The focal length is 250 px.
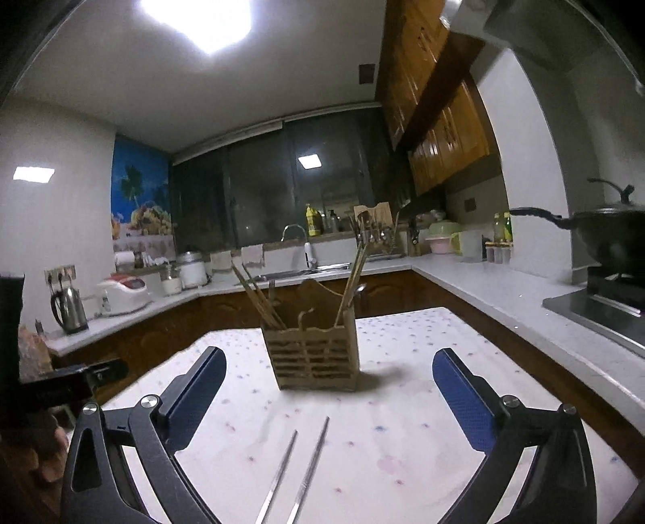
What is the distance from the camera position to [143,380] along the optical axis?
432 millimetres

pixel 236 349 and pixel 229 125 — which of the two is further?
pixel 229 125

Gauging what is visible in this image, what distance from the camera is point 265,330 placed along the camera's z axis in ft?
1.30

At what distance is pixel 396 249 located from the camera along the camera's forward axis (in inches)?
71.40

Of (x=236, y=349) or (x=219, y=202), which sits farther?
(x=219, y=202)

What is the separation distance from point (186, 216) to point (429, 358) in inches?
102.95

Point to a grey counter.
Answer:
(504, 290)

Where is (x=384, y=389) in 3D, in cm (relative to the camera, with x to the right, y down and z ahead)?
(9.1, 18.0, 36.4)

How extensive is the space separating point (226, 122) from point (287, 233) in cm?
127.4

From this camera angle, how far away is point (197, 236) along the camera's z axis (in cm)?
228.3

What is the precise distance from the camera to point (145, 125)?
4.653 ft

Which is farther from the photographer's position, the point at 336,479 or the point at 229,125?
the point at 229,125

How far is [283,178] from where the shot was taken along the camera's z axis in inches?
84.18

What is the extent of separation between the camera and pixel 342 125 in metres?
2.00

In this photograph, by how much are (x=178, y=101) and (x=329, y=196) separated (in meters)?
1.58

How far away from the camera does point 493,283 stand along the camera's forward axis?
25.88 inches

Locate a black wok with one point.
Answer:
(617, 242)

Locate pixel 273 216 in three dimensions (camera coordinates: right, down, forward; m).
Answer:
(-0.494, -0.552, 2.181)

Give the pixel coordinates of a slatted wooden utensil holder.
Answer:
[317, 357]

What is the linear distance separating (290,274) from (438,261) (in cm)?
106.8
